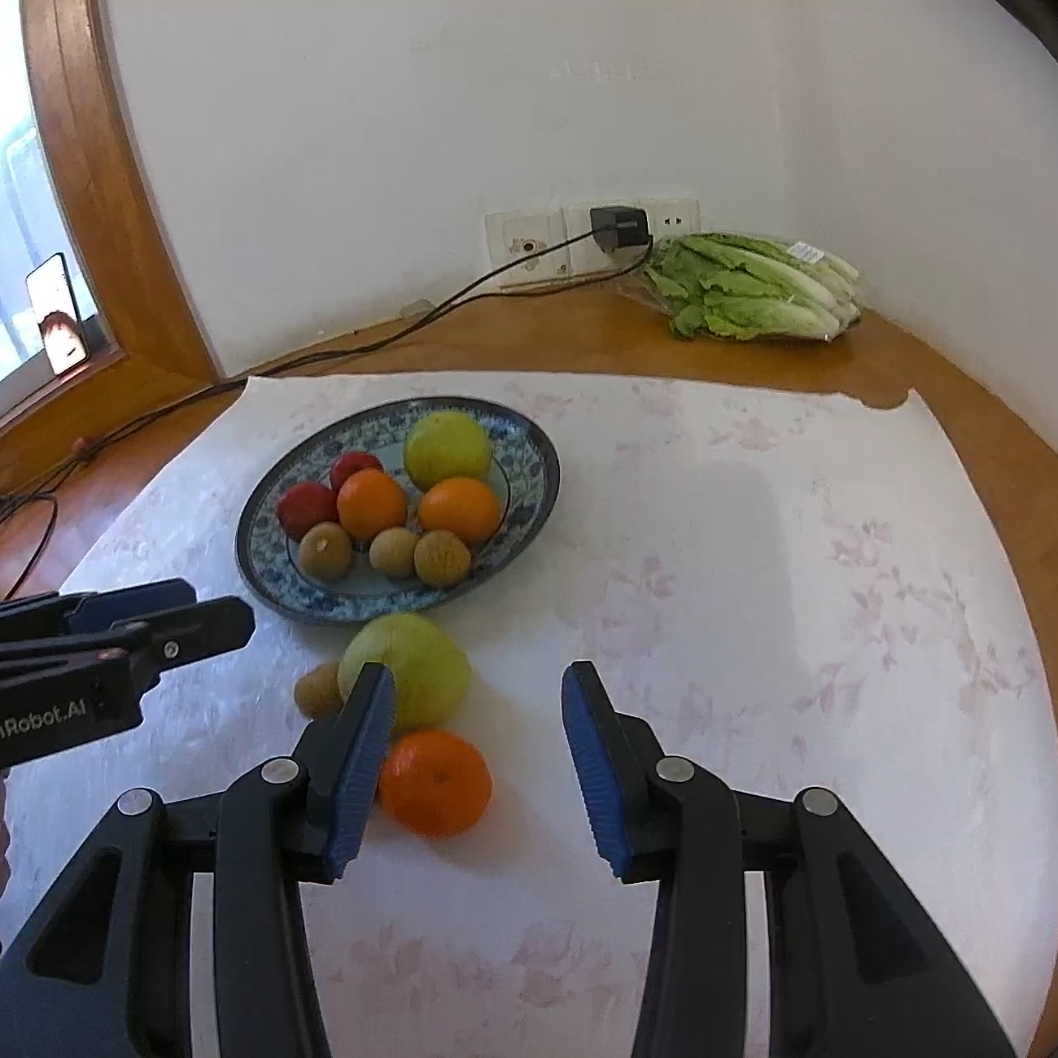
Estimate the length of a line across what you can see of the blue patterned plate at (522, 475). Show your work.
True size: about 17.3 cm
Edges: (238, 562), (557, 455)
Size in the image = sqrt((557 - 238)^2 + (562 - 455)^2) = 336 px
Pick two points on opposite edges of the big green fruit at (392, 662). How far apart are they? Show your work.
True size: about 4.1 cm
Edges: (355, 637), (456, 706)
Size in the image = sqrt((456 - 355)^2 + (706 - 637)^2) = 122 px
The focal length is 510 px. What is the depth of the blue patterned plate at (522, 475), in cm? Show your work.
Depth = focal length * true size / size in the image = 510 * 17.3 / 336 = 26.3 cm
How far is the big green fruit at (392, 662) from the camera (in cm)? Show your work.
Depth = focal length * true size / size in the image = 510 * 4.1 / 122 = 17.1 cm
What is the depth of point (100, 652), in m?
0.099
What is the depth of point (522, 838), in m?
0.148
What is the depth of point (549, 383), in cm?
34.9
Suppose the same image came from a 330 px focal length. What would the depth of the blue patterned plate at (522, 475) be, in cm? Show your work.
Depth = focal length * true size / size in the image = 330 * 17.3 / 336 = 17.0 cm
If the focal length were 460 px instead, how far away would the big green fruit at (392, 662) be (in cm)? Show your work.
Depth = focal length * true size / size in the image = 460 * 4.1 / 122 = 15.5 cm
